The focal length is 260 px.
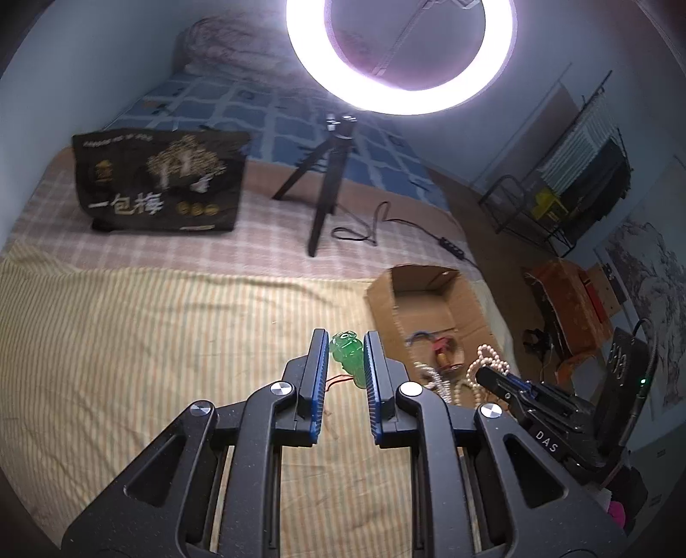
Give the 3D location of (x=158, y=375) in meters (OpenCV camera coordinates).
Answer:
(-0.190, 0.107, 0.207)

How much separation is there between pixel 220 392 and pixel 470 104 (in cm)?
201.7

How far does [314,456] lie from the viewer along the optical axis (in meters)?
0.228

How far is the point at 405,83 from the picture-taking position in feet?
0.808

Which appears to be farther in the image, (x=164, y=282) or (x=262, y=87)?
(x=262, y=87)

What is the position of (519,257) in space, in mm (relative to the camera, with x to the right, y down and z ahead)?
(1321, -104, 1684)

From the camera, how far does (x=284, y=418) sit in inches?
2.63

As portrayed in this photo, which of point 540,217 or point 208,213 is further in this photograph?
point 540,217

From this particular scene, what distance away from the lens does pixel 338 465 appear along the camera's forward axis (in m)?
0.231

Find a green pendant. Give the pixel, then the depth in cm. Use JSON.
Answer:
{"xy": [348, 357], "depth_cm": 13.3}

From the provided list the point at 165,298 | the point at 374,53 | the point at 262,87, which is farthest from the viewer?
the point at 262,87

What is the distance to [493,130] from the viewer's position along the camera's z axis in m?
1.581

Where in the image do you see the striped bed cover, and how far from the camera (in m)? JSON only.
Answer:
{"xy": [150, 335], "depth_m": 0.224}

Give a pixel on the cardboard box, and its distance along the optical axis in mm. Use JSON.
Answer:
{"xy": [422, 303], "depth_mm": 420}

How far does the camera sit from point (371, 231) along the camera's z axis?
0.487m

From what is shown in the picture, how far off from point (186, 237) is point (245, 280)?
10.9 centimetres

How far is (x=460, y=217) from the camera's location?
1563 mm

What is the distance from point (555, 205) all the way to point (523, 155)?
0.513m

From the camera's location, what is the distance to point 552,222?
5.842 feet

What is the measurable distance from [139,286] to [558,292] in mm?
1922
